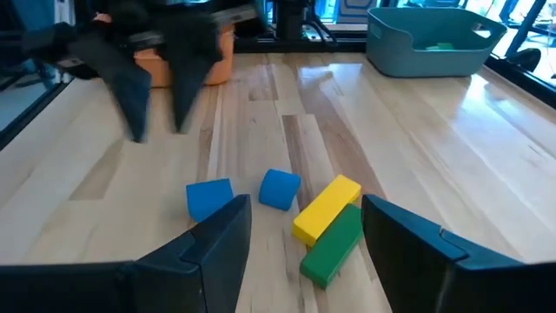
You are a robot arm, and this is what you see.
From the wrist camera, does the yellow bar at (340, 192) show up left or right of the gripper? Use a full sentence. With the gripper as reference, the yellow bar at (340, 192) sits to the right.
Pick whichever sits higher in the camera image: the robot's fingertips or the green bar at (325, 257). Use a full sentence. In the camera image, the robot's fingertips appear higher than the green bar at (325, 257).
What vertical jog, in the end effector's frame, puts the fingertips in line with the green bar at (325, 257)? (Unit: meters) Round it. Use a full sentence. The up/down move of the end effector in its own frame that lines it up with the green bar at (325, 257) is 0.09 meters down.
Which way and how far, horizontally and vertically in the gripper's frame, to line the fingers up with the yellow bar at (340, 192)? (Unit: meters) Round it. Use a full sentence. To center the yellow bar at (340, 192) on the tool axis, the gripper moves 0.04 meters right and 0.06 meters down.
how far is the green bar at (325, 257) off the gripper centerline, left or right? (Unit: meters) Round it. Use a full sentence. Measured sideways from the fingers, the position of the green bar at (325, 257) is 0.02 meters right.
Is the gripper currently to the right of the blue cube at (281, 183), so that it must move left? Yes
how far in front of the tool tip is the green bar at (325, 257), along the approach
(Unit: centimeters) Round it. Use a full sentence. The axial distance from the jaws to the green bar at (325, 257) is 7 centimeters.
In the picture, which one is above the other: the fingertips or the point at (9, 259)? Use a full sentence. In the picture, the fingertips are above the point at (9, 259).
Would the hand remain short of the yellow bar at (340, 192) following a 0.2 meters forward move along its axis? No
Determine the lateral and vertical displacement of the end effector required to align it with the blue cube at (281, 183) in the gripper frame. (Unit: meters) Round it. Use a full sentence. The in-plane displacement from the gripper axis to the blue cube at (281, 183) amounts to 0.01 meters left and 0.06 meters down.
